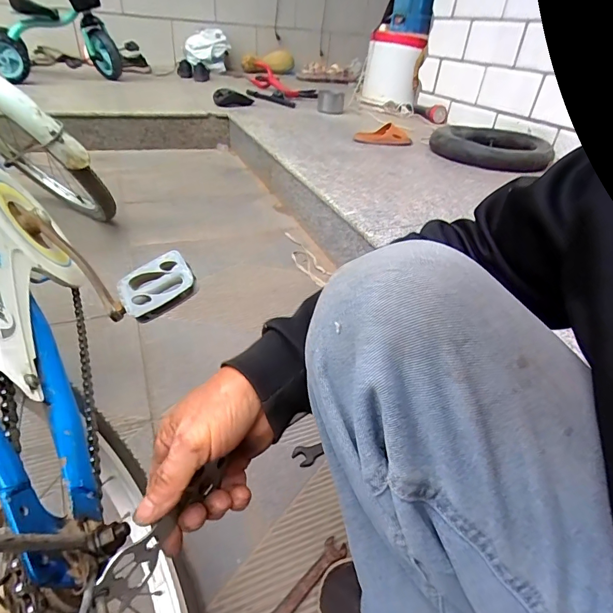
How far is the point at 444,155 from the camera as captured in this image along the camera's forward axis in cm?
142.8

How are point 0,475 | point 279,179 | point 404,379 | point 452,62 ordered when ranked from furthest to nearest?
1. point 452,62
2. point 279,179
3. point 0,475
4. point 404,379

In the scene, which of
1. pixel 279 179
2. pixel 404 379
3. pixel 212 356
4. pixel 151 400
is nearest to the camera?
pixel 404 379

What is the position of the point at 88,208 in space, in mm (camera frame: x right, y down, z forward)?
(-622, -280, 1132)

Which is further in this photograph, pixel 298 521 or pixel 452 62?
pixel 452 62

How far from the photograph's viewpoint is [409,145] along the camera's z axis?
158.5cm

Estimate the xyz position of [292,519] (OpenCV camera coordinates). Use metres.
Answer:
(-0.018, 0.285, 0.532)

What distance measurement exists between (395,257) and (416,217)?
784 mm

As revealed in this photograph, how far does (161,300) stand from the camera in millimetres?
510

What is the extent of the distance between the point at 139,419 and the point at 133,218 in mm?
760

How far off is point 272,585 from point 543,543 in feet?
1.24

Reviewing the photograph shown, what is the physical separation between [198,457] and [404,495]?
13.6 centimetres

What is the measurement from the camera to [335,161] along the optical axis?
1317 millimetres

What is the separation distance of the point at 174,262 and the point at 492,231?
38.8 cm

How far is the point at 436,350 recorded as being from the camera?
189mm

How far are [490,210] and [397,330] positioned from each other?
8.20 inches

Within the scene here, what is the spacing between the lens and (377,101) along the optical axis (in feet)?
7.38

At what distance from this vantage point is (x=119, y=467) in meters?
0.45

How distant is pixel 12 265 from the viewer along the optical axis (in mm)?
404

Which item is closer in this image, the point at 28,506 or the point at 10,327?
the point at 28,506

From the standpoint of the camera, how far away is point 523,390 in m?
0.20

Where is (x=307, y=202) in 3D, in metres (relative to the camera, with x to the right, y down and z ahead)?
(0.002, -0.303, 1.162)

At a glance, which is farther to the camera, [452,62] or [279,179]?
[452,62]
